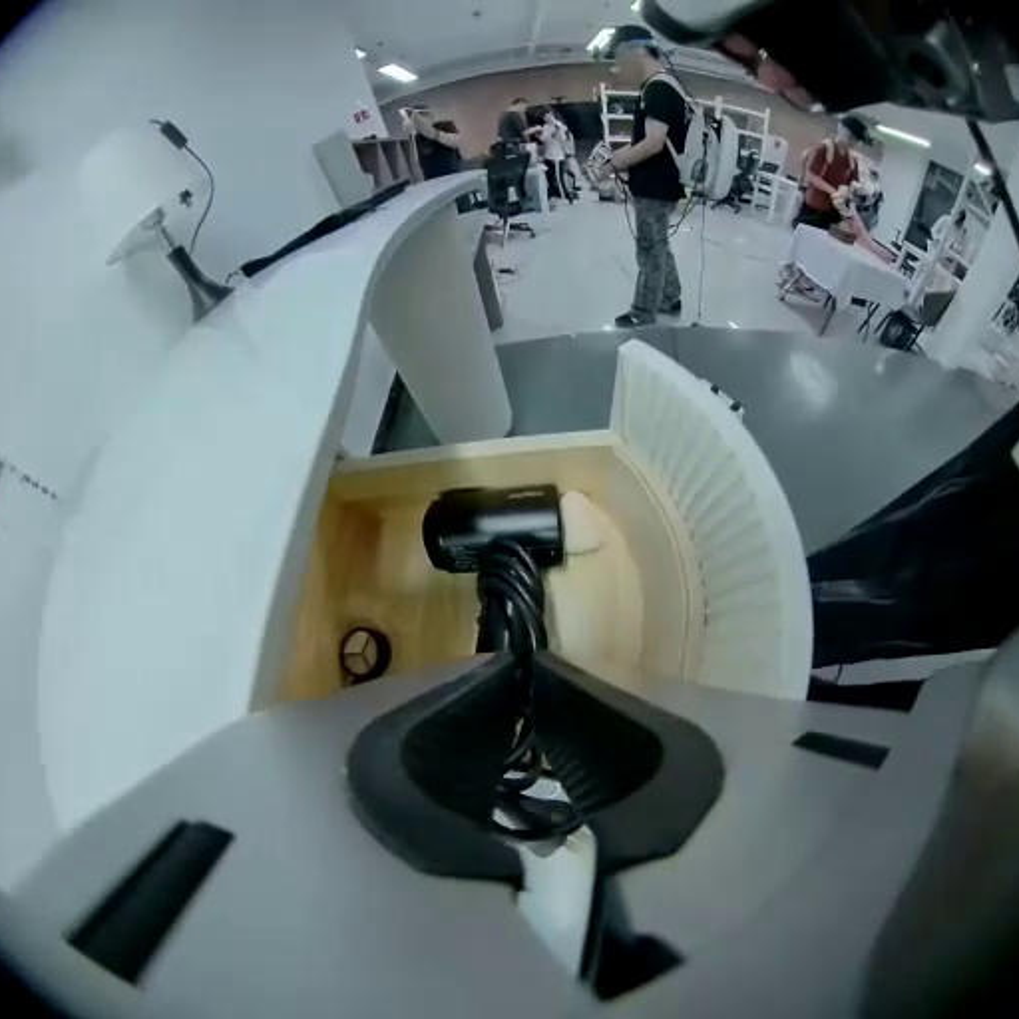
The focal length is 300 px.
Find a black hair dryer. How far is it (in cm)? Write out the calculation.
Location: (496, 528)
Endpoints: (422, 532), (561, 525)
Size in the image = sqrt((561 - 422)**2 + (532 - 525)**2) = 139 px
Actual size ~ 11.4 cm
Depth = focal length * actual size / size in the image = 300 * 11.4 / 139 = 24.6 cm
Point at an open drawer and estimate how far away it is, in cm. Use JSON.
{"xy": [371, 580], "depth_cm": 29.2}
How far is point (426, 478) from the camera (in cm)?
26.1
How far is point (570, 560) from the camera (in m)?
0.27
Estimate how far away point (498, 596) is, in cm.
20.4
